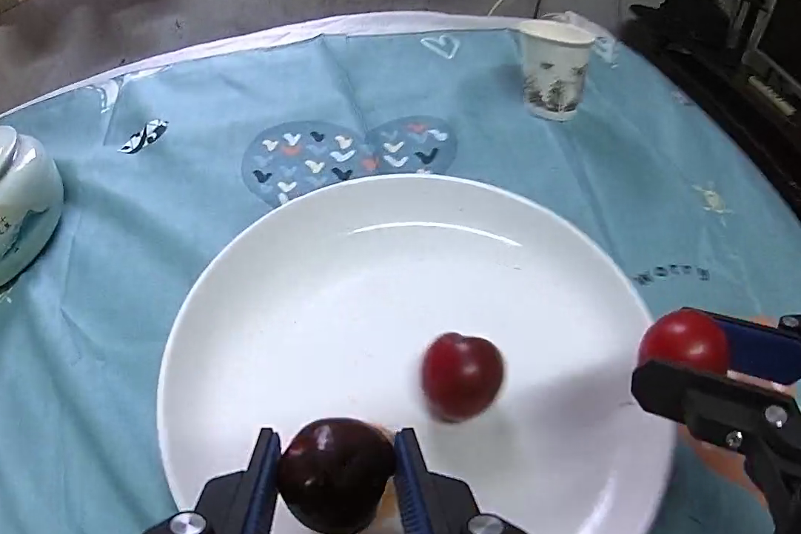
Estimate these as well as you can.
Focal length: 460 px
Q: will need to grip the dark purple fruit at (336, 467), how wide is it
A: 0.029 m
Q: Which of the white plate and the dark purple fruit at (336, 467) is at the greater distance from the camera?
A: the white plate
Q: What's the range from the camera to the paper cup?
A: 0.297 m
